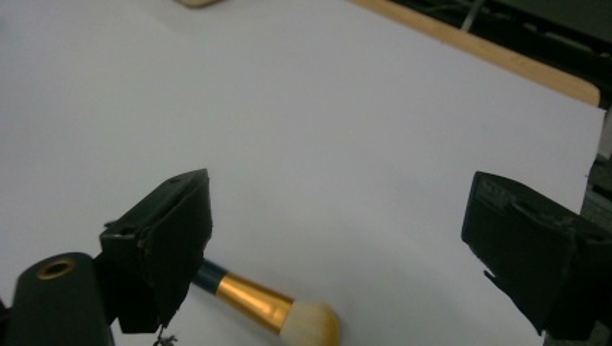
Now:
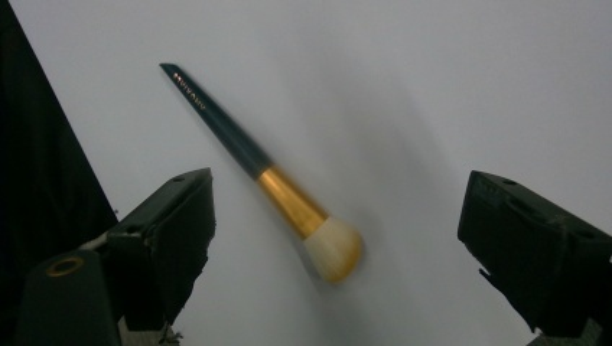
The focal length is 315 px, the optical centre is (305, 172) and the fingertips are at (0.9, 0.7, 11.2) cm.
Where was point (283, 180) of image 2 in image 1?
[241, 282]
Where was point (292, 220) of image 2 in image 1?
[260, 317]
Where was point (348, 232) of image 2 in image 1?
[318, 307]
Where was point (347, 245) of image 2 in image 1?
[320, 319]
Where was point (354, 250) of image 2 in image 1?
[330, 322]
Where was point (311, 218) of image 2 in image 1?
[277, 307]
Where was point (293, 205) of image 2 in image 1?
[256, 301]
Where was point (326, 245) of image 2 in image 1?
[300, 325]
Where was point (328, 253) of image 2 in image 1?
[304, 332]
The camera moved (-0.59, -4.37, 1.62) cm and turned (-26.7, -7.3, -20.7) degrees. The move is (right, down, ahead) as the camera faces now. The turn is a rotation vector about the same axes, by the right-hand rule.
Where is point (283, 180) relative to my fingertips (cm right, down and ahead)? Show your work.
In image 1: (241, 282)
Lens distortion: small
Without the rotation = (241, 282) rotated by (26.7, 7.3, 20.7) degrees = (276, 112)
Disparity in y = 112 - 180 = -68 px
Pixels from centre = 112 - 172 = -60 px
Depth = (focal length * move down - pixels from centre * move ahead) / disparity = (315 * (-4.37) - (-60) * 1.62) / (-68) = (-1376.55 - (-97.2)) / (-68) = -1279.35 / (-68) = 18.8 cm
Right of the camera = (x - centre x) * depth / focal length = (283 - 305) * 18.8 / 315 = -1.3 cm
Down from the camera = (y - centre y) * depth / focal length = (180 - 172) * 18.8 / 315 = 0.5 cm
From the fingertips = (right, down, depth) - fingertips = (-1.3, 0.5, 18.8) - (0.9, 0.7, 11.2) = (-2.2, -0.2, 7.6) cm
Between the fingers? no
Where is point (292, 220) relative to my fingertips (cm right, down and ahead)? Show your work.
In image 1: (260, 317)
Lens distortion: small
Without the rotation = (260, 317) rotated by (26.7, 7.3, 20.7) degrees = (284, 148)
Disparity in y = 148 - 220 = -72 px
Pixels from centre = 148 - 172 = -24 px
Depth = (focal length * move down - pixels from centre * move ahead) / disparity = (315 * (-4.37) - (-24) * 1.62) / (-72) = (-1376.55 - (-38.88)) / (-72) = -1337.67 / (-72) = 18.6 cm
Right of the camera = (x - centre x) * depth / focal length = (292 - 305) * 18.6 / 315 = -0.8 cm
Down from the camera = (y - centre y) * depth / focal length = (220 - 172) * 18.6 / 315 = 2.8 cm
From the fingertips = (right, down, depth) - fingertips = (-0.8, 2.8, 18.6) - (0.9, 0.7, 11.2) = (-1.7, 2.1, 7.4) cm
Between the fingers? no
